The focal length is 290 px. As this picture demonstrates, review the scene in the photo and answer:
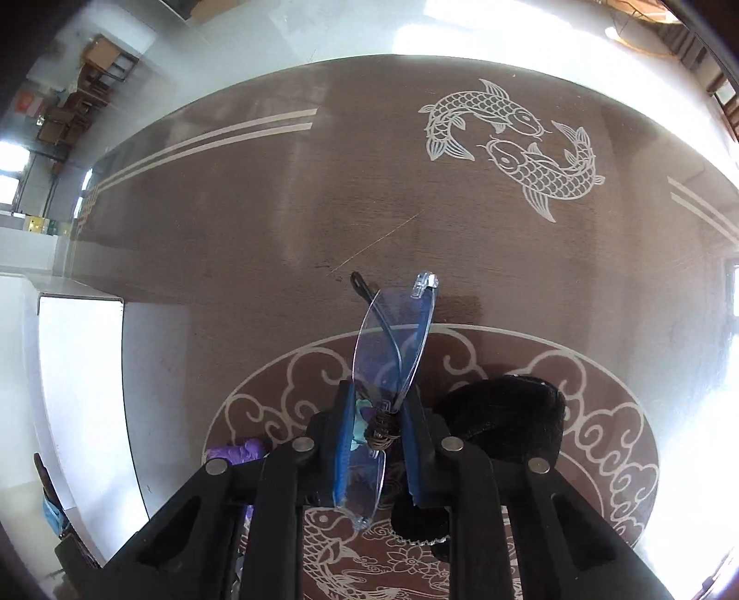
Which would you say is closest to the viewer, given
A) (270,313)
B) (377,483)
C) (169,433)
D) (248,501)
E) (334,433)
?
(248,501)

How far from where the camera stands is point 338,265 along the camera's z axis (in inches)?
5.87

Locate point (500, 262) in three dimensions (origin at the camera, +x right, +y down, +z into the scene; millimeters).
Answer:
(63, -27, 130)

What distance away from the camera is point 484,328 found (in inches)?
5.20

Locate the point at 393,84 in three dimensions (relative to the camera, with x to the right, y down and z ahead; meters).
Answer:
(0.013, -0.156, 0.143)

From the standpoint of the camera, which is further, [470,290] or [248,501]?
[470,290]

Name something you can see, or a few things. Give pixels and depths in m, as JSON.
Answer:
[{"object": "pouch", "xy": [503, 411], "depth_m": 0.101}]

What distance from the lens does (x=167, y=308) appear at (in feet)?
0.595

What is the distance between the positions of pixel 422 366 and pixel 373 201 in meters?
0.091

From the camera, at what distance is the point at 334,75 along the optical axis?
0.153 metres

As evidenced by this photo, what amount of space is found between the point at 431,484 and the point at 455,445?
0.051ft

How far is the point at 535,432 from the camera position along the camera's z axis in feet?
0.311

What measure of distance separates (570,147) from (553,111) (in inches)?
1.19

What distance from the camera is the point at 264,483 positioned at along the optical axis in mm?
61

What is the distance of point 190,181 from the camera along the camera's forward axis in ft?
0.591

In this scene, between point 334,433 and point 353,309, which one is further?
point 353,309

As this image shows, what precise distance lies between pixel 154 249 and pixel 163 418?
14.7 cm

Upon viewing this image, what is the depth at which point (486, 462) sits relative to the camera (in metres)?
0.069
